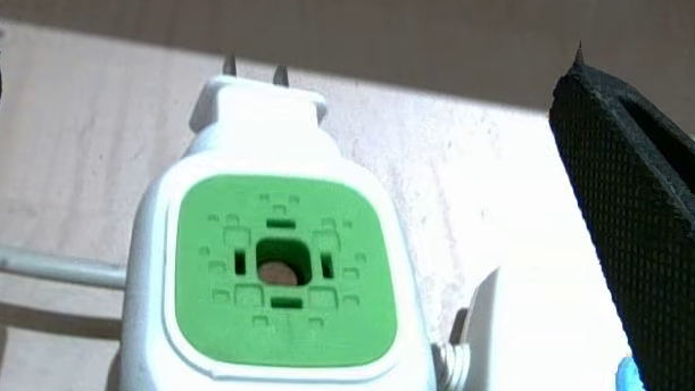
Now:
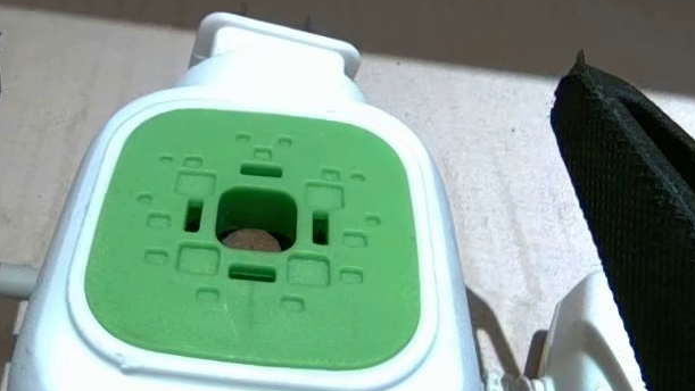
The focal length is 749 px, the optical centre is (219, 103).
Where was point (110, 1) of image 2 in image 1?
[110, 21]
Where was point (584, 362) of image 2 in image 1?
[492, 329]
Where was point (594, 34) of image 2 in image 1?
[521, 63]
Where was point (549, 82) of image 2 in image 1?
[481, 104]
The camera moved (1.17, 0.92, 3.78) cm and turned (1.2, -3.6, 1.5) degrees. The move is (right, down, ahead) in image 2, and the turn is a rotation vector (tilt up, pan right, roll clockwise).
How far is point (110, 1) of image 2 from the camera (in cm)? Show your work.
Match in image 1: (110, 21)
Lens distortion: small
Without the rotation = (110, 21) rotated by (-1.2, 3.6, -1.5) degrees = (156, 40)
Disparity in x = 156 - 110 = 46 px
Pixels from centre = 156 - 219 = -63 px
Depth = (focal length * move right - pixels from centre * move ahead) / disparity = (749 * 1.17 - (-63) * 3.78) / 46 = (876.33 - (-238.14)) / 46 = 1114.47 / 46 = 24.2 cm
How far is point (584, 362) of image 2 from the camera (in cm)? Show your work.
Match in image 1: (492, 329)
Lens distortion: small
Without the rotation = (492, 329) rotated by (-1.2, 3.6, -1.5) degrees = (555, 344)
Disparity in x = 555 - 584 = -29 px
Pixels from centre = 555 - 219 = 336 px
Depth = (focal length * move right - pixels from centre * move ahead) / disparity = (749 * 1.17 - 336 * 3.78) / (-29) = (876.33 - 1270.08) / (-29) = -393.75 / (-29) = 13.6 cm
